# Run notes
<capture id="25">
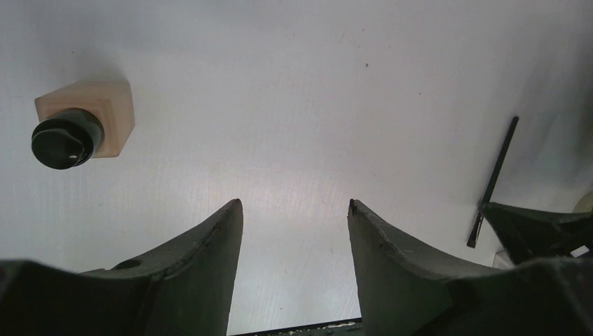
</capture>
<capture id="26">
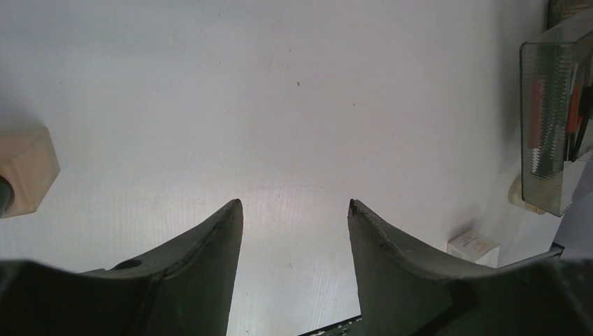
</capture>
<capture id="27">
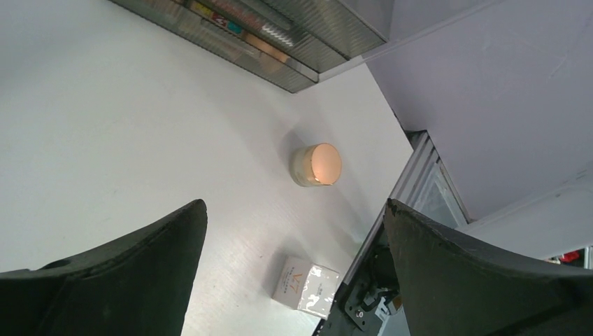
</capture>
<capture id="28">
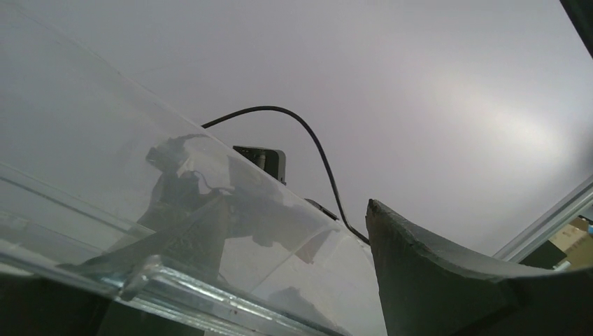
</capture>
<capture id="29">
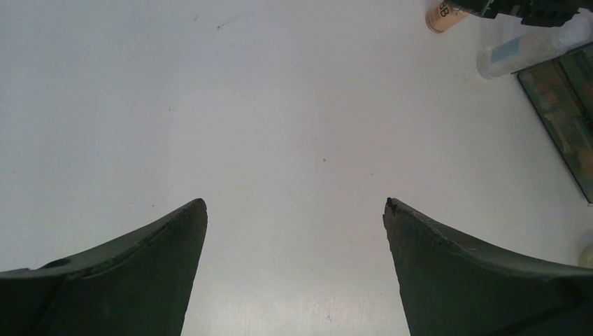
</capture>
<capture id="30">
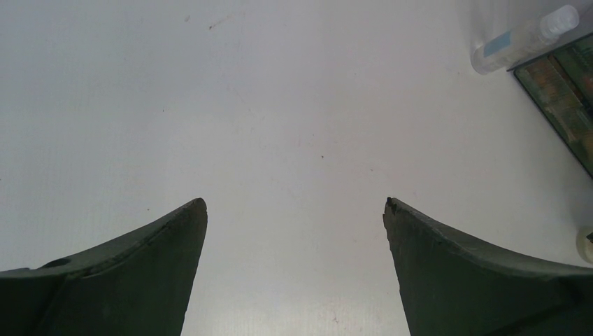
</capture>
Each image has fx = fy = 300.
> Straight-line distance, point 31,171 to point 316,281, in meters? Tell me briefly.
They're about 0.312 m apart.
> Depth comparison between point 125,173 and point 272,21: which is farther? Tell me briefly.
Point 272,21 sits farther back.
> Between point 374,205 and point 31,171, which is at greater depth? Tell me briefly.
I'd go with point 374,205.
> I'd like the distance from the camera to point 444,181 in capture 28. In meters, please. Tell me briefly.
About 0.614 m from the camera.
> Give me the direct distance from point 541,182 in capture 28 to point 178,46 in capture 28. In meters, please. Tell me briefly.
0.776 m
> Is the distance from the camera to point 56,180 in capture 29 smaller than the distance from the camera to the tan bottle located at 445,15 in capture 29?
yes
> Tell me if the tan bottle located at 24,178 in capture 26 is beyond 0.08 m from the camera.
yes
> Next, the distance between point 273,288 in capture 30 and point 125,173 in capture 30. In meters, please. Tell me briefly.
Approximately 0.199 m.
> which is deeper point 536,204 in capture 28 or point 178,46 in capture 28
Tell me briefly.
The more distant is point 536,204 in capture 28.
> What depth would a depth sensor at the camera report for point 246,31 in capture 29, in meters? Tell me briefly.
0.351 m or so.
